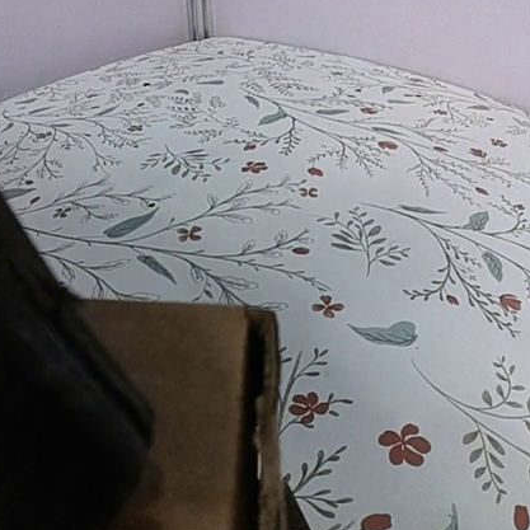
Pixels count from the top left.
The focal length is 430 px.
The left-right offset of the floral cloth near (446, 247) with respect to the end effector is 10.1 cm to the right.
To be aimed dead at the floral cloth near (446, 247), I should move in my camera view up.
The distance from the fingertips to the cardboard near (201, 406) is 5.9 cm.
